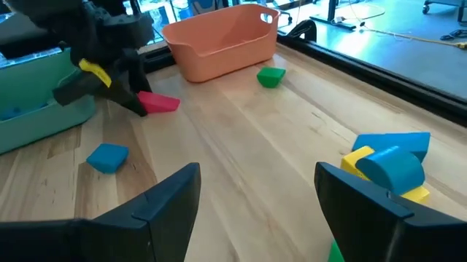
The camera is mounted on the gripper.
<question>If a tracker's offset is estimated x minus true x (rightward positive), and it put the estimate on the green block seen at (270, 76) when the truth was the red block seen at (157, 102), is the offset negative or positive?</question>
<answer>positive</answer>
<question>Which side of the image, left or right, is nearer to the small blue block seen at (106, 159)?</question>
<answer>left</answer>
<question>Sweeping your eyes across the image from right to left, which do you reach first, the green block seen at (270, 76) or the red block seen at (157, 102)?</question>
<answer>the green block</answer>
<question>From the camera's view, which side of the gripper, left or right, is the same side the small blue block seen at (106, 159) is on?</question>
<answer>left</answer>
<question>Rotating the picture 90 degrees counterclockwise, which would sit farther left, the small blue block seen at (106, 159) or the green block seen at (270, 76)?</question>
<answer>the green block</answer>
